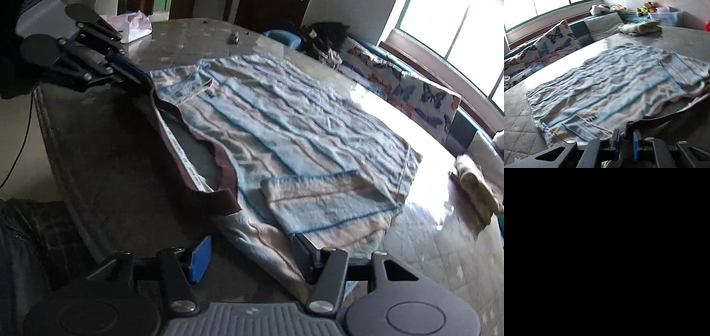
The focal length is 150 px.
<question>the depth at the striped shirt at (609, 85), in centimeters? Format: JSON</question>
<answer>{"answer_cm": 35.5}</answer>
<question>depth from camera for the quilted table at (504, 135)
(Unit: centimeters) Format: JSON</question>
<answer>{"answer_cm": 28.9}</answer>
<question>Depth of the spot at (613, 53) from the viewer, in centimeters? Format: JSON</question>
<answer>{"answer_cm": 52.4}</answer>
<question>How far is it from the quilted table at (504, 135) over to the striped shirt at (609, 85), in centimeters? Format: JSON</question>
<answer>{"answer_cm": 29.5}</answer>
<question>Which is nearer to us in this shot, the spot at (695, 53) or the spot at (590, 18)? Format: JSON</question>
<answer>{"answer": "spot at (695, 53)"}</answer>
